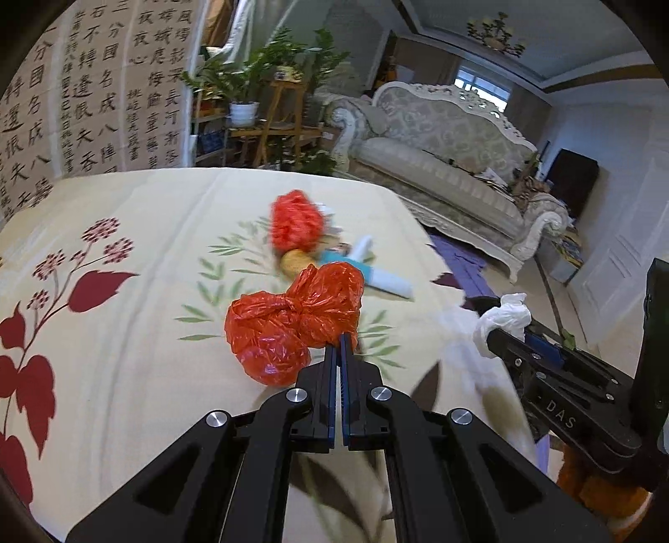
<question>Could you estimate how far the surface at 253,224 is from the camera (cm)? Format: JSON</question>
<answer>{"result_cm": 28.4}</answer>
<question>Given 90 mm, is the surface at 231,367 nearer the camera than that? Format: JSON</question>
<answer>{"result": false}</answer>
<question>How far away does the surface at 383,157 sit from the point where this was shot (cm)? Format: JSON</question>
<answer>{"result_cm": 154.1}</answer>
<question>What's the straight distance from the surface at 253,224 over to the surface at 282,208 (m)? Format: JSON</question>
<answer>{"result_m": 0.063}</answer>
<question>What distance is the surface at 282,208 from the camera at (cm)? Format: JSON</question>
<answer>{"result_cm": 24.0}</answer>
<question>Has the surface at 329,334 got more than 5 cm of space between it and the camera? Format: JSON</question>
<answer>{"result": true}</answer>
